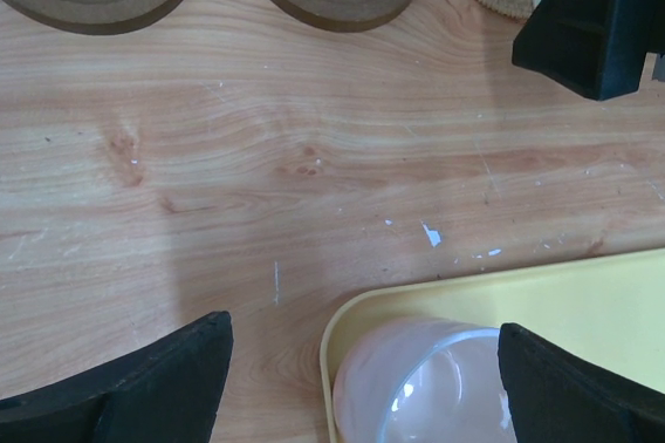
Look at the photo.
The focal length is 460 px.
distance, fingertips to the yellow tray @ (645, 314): 247 mm.
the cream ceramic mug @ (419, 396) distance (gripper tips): 124 mm.
